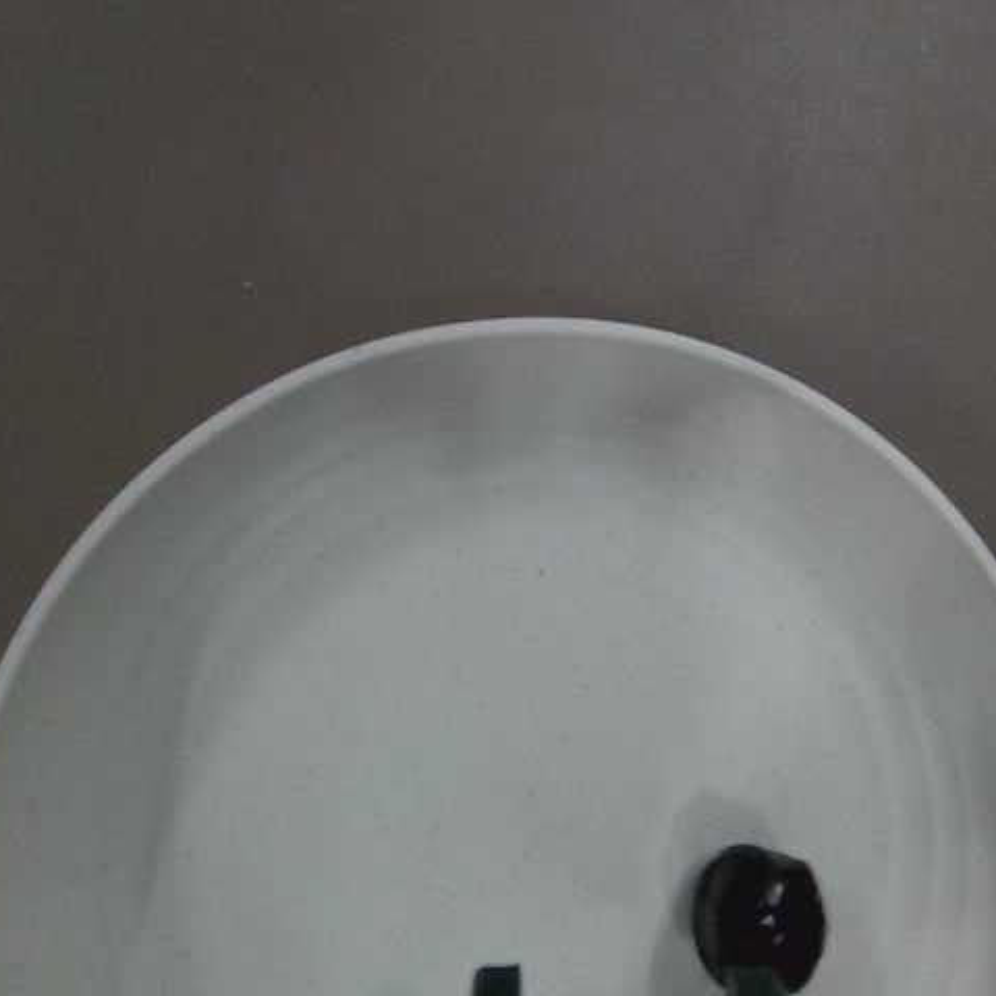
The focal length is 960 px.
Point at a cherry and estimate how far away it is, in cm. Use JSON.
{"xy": [764, 914], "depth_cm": 17.3}
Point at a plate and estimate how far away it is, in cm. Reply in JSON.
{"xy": [499, 517], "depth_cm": 19.1}
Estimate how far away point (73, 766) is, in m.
0.169
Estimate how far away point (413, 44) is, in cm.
20.3
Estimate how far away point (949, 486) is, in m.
0.206
